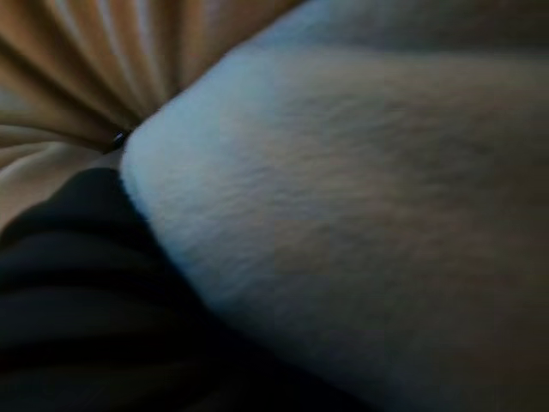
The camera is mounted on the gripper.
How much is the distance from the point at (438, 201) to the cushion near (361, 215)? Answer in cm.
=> It's about 1.6 cm.
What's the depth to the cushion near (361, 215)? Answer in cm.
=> 5.9 cm.
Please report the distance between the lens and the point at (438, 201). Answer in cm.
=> I'd say 5.7 cm.
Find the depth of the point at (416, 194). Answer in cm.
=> Roughly 5.8 cm from the viewpoint.
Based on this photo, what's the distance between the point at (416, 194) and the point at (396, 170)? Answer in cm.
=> Just about 0.7 cm.
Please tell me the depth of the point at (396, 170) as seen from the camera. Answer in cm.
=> Somewhere near 5.9 cm.
